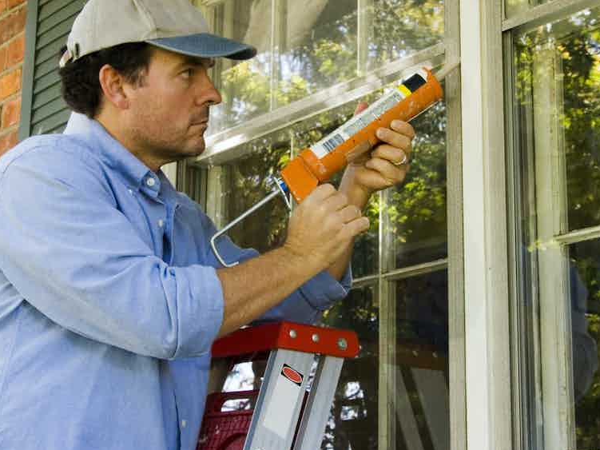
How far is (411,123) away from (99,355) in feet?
3.34

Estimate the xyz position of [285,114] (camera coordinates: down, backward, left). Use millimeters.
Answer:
(-290, -2885, 38)

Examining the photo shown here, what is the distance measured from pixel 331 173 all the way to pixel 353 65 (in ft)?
2.57

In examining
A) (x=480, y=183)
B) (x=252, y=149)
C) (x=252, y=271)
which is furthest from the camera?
(x=252, y=149)

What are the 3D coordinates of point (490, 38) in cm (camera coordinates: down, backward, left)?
(-40, -234, -41)

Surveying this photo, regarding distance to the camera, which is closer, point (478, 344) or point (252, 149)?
point (478, 344)

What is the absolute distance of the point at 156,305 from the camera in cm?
178

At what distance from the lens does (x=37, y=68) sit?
11.6ft

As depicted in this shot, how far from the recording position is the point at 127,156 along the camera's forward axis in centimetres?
213

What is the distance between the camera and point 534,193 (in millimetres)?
2268

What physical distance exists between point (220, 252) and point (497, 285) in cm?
62

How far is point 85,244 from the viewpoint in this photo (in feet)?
5.95

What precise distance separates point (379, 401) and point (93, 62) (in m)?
0.99

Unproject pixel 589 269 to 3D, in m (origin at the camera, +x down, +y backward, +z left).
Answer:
(0.09, -2.17, -0.58)

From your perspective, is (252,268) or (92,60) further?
(92,60)

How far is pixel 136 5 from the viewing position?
86.9 inches

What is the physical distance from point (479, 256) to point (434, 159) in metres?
0.38

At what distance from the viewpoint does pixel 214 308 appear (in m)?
1.82

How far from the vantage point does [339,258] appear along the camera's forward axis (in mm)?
2299

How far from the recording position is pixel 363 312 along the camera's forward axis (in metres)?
2.61

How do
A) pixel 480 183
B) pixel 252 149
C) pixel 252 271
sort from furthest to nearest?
1. pixel 252 149
2. pixel 480 183
3. pixel 252 271

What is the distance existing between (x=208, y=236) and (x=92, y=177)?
49 cm

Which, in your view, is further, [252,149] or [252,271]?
[252,149]
